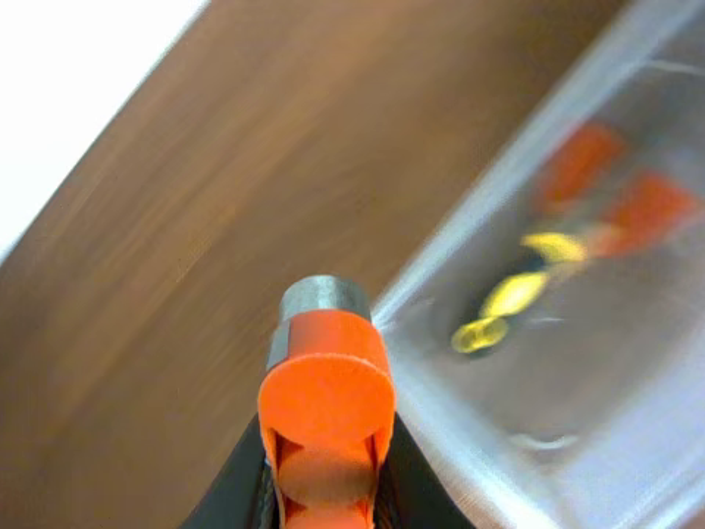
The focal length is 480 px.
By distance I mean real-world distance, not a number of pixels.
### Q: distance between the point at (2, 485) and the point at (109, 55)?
About 40.2cm

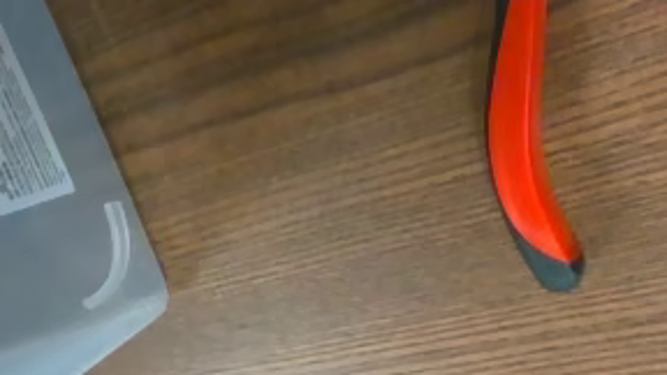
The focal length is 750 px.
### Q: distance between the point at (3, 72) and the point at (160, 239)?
About 6.1cm

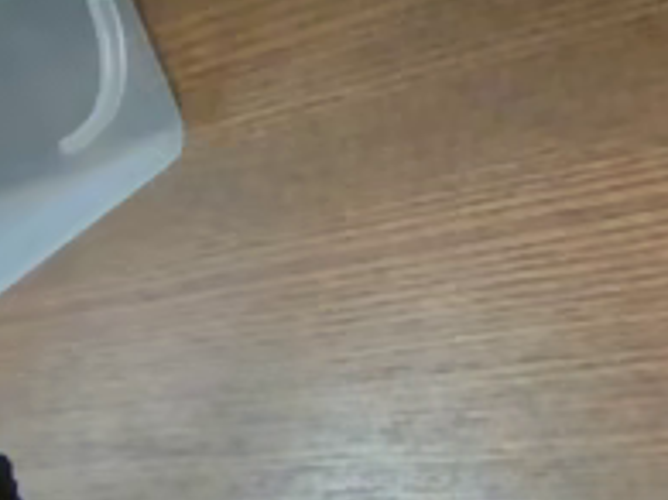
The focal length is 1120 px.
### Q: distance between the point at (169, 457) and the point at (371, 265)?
About 8.8cm

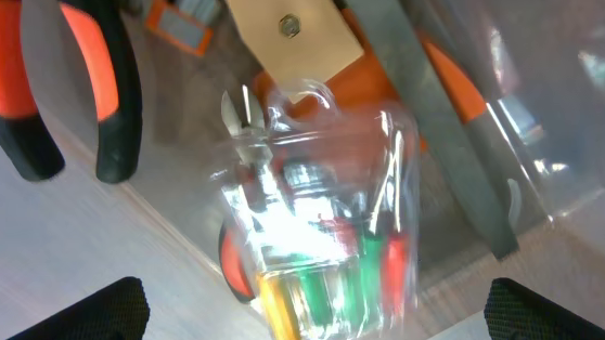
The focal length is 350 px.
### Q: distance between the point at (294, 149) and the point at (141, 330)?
About 8.3cm

